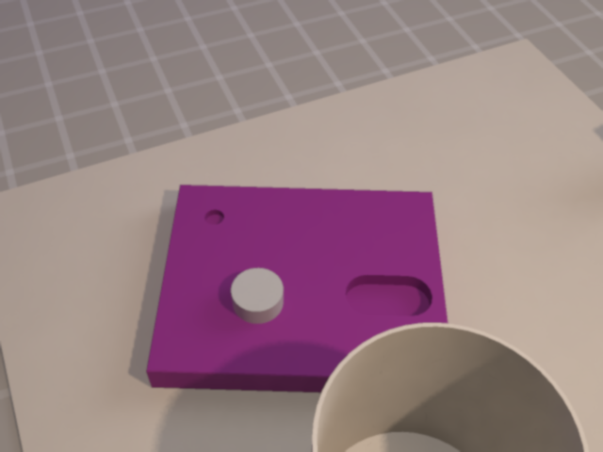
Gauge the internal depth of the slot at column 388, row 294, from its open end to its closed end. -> Around 0.8cm
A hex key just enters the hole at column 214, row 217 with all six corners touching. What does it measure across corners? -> Around 1.0cm
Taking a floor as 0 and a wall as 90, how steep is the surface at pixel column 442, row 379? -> Around 90 degrees
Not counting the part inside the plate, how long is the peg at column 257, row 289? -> Around 1.1cm
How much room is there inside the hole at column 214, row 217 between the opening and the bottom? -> Around 0.4cm
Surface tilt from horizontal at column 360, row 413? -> Around 90 degrees
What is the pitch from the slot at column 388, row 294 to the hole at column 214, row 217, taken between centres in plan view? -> Around 9.8cm
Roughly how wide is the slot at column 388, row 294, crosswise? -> Around 2.3cm
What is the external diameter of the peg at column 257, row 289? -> Around 2.4cm
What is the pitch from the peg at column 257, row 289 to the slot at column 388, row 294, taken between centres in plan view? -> Around 6.2cm
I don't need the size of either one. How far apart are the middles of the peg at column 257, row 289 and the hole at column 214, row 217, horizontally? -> Around 5.6cm
